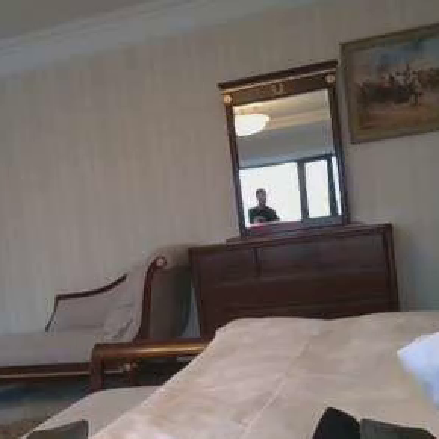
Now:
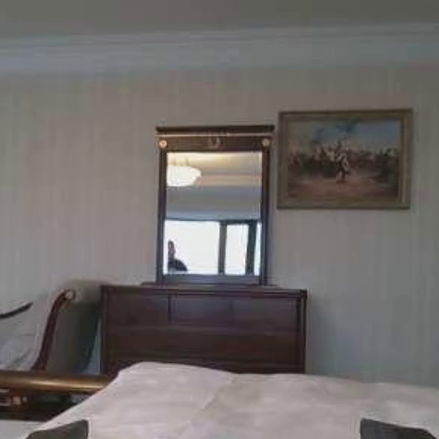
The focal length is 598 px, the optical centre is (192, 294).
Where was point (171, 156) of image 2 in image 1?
[238, 109]
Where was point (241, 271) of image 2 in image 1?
[325, 211]
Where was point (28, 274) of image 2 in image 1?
[118, 247]
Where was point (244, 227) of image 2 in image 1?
[323, 163]
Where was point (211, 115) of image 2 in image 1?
[271, 61]
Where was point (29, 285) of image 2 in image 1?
[122, 257]
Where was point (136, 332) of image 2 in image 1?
[228, 288]
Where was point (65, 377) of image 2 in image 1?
[167, 343]
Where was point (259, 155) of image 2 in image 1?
[325, 92]
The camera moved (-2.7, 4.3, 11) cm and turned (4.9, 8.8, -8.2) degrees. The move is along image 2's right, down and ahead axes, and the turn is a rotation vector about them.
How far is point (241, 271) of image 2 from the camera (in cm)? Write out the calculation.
Same point in image 1: (325, 211)
Lens distortion: small
With the camera's turn undone = (325, 211) rotated by (-4.9, -8.8, 8.2) degrees = (237, 277)
Shift in y = 277 - 271 = 6 px, too small to triangulate
Depth ≈ 370.2 cm
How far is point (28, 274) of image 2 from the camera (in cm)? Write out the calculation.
Same point in image 1: (118, 247)
Lens distortion: small
With the camera's turn undone = (118, 247) rotated by (-4.9, -8.8, 8.2) degrees = (27, 280)
Shift in y = 280 - 274 = 6 px, too small to triangulate
Depth ≈ 393.1 cm
